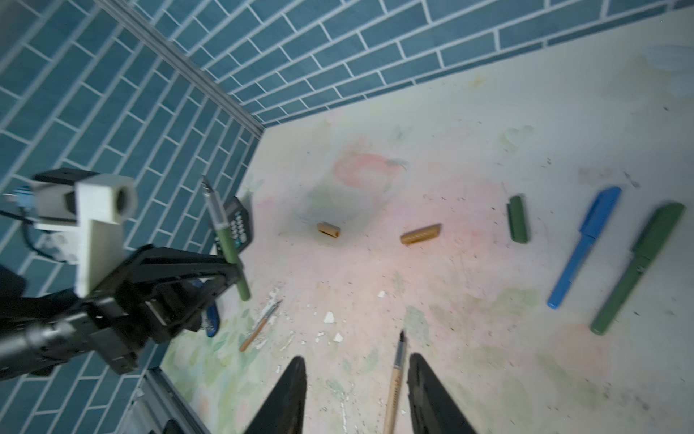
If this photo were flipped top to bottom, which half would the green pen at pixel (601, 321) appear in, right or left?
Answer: right
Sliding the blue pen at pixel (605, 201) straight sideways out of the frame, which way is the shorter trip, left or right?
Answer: right
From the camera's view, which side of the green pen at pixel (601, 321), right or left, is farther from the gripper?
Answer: right
